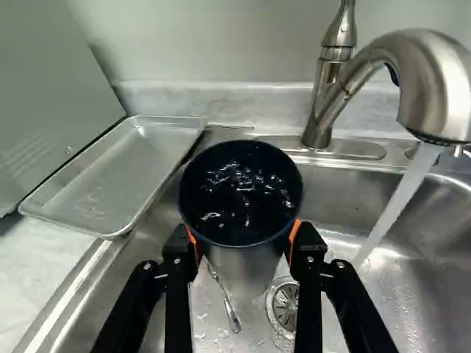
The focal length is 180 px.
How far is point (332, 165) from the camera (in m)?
0.332
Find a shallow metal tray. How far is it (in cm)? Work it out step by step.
Position in the image: (98, 194)
Edges: (63, 225), (193, 117)
Apparent size = √((193 − 63)² + (225 − 117)²) = 169 px
Actual size ≈ 32.6 cm
Distance from the camera = focal length × actual size ÷ apparent size = 180 × 32.6 ÷ 169 = 34.7 cm
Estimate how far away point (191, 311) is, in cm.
36.6
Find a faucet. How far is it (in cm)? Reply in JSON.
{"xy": [430, 64], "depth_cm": 10.3}
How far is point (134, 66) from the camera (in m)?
0.430
